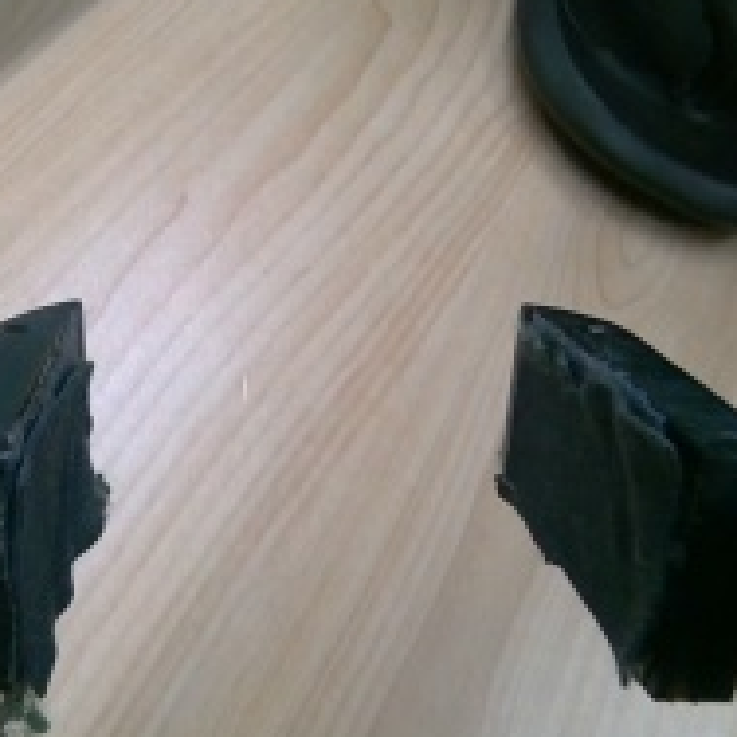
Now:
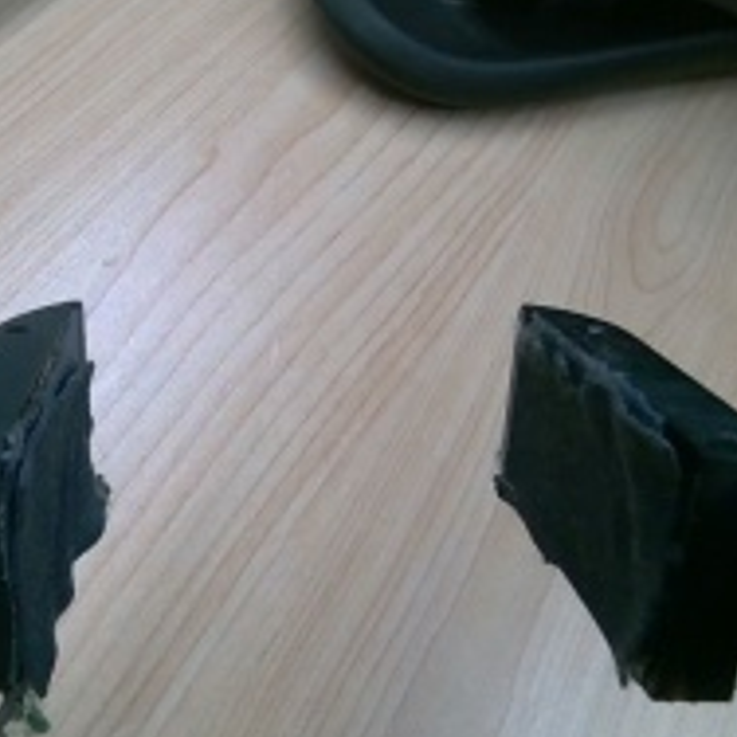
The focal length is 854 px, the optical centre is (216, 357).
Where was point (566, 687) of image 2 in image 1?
[538, 702]
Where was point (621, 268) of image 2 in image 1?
[588, 286]
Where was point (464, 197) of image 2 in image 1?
[430, 226]
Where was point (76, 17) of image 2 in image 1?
[48, 77]
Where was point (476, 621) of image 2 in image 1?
[447, 641]
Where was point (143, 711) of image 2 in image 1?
out of view
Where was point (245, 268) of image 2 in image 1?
[214, 310]
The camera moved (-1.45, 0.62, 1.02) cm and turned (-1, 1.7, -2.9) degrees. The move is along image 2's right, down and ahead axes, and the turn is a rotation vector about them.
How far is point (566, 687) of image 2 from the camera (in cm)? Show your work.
Same point in image 1: (538, 702)
Lens distortion: small
Without the rotation = (538, 702) rotated by (1, -1.7, 2.9) degrees = (490, 696)
Shift in x = 490 - 566 = -76 px
Pixels from centre = 490 - 216 = 274 px
Depth = (focal length × move right - pixels from centre × move ahead) / shift = (854 × (-1.45) - 274 × 1.02) / (-76) = (-1238.3 - 279.48) / (-76) = -1517.78 / (-76) = 20.0 cm
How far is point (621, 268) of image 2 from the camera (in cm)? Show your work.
Same point in image 1: (588, 286)
Lens distortion: small
Without the rotation = (588, 286) rotated by (1, -1.7, 2.9) degrees = (562, 290)
Shift in x = 562 - 621 = -59 px
Pixels from centre = 562 - 216 = 346 px
Depth = (focal length × move right - pixels from centre × move ahead) / shift = (854 × (-1.45) - 346 × 1.02) / (-59) = (-1238.3 - 352.92) / (-59) = -1591.22 / (-59) = 27.0 cm
